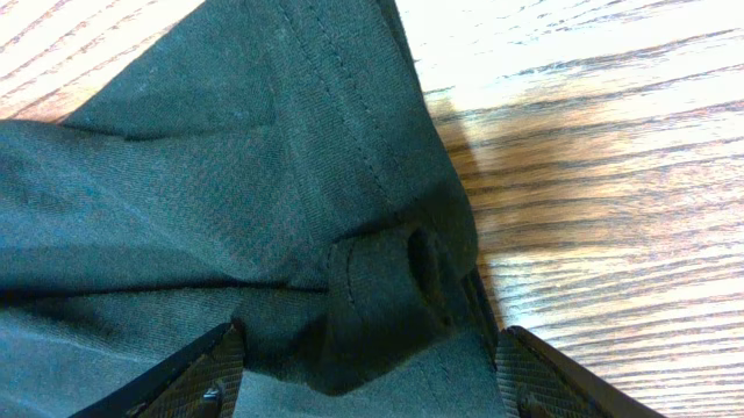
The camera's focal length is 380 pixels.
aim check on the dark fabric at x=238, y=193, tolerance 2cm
no
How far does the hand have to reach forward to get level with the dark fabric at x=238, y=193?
4cm along the approach axis.
